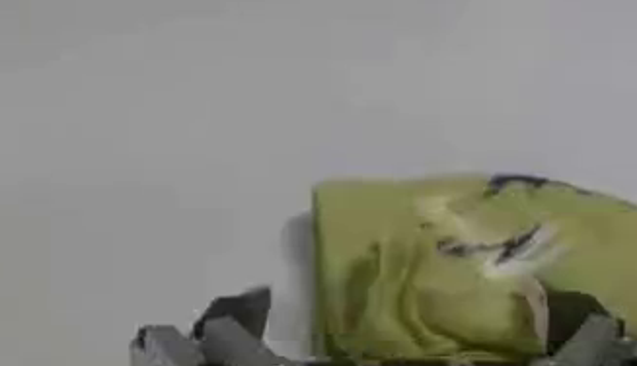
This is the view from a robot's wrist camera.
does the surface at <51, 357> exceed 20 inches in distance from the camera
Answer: no
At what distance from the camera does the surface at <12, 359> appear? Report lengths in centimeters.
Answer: 21.7 centimeters
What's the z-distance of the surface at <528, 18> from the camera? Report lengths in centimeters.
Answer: 43.3 centimeters
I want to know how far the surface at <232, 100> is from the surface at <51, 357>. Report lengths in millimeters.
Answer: 165 millimeters
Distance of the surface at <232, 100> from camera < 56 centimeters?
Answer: yes
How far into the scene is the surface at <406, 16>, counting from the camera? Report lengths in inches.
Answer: 16.8 inches
